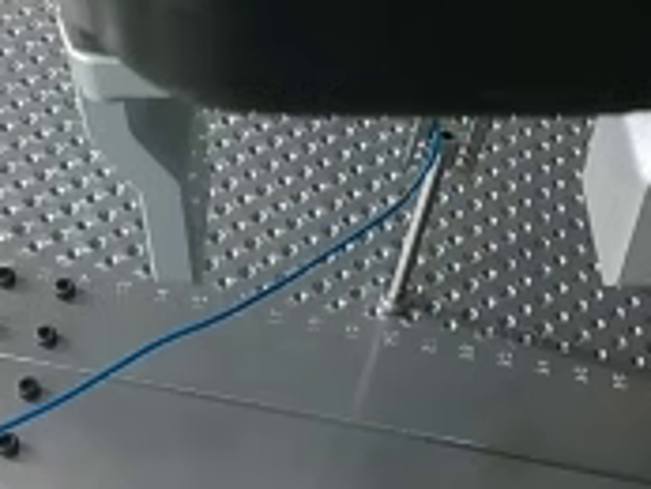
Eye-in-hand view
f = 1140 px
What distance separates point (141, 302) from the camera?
58 centimetres
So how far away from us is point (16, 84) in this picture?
67 centimetres
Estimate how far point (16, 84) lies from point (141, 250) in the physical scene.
14 centimetres
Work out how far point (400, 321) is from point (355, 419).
7 centimetres
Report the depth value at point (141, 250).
60 centimetres
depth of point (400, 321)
60 centimetres
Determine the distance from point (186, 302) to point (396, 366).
11 centimetres
